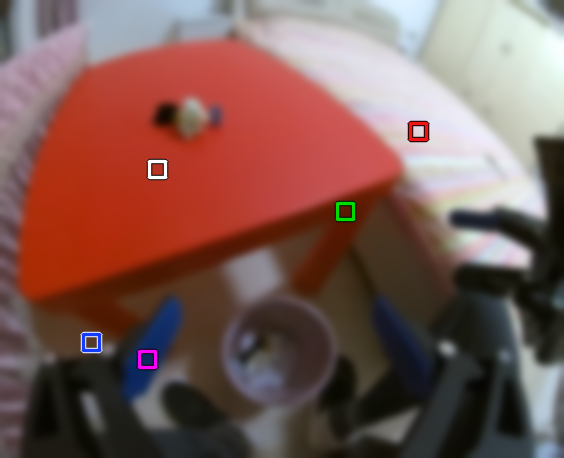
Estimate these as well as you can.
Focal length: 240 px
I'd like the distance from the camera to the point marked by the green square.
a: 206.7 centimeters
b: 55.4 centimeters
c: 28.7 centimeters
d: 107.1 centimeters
c
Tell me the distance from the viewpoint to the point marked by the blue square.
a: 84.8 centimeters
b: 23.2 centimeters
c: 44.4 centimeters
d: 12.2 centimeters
c
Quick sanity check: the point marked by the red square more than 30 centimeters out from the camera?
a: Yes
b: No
a
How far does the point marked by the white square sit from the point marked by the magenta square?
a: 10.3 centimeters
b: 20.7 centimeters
b
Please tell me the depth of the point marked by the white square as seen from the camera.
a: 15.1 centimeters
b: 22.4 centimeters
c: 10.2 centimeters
b
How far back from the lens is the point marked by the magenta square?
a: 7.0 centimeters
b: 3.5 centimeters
a
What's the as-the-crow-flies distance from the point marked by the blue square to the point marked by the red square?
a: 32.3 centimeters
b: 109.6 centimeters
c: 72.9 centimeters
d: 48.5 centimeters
b
